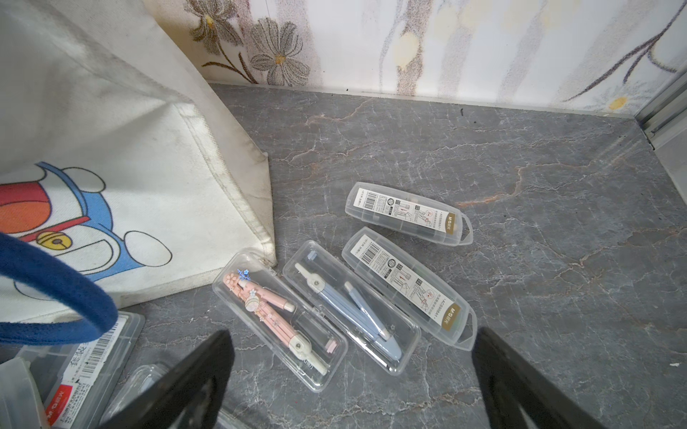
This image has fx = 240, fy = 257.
1. would 5 centimetres of forward travel leave the gripper short of the translucent compass set case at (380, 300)
True or false?
true
2. Exercise: find the lateral displacement from the fingertips to the translucent compass set case. [cm] A rough figure will do. Reply in plain English.
Approximately 3 centimetres to the right.
